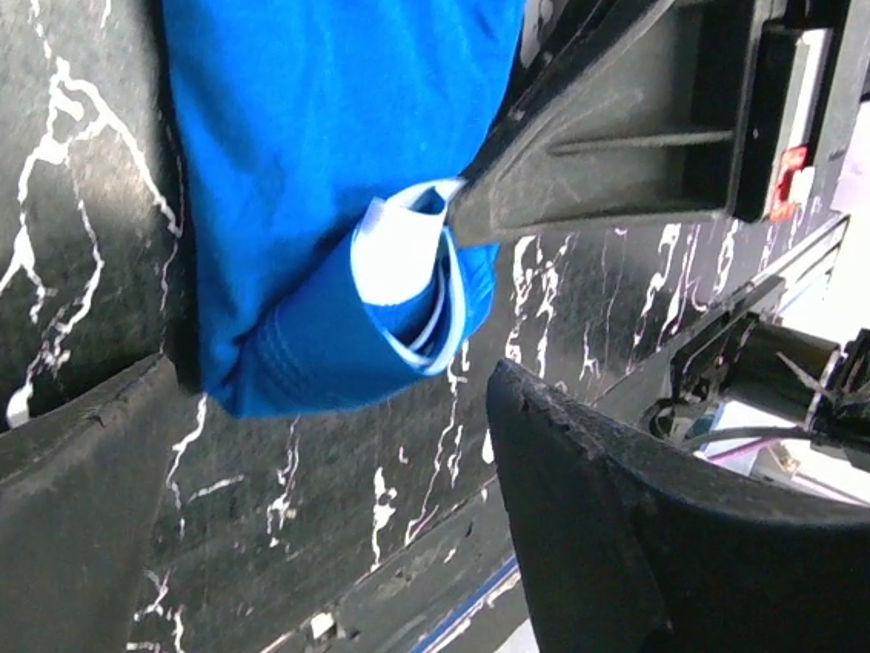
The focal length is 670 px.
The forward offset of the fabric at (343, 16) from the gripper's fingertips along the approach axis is 54mm.
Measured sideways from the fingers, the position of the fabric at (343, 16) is 3mm right.
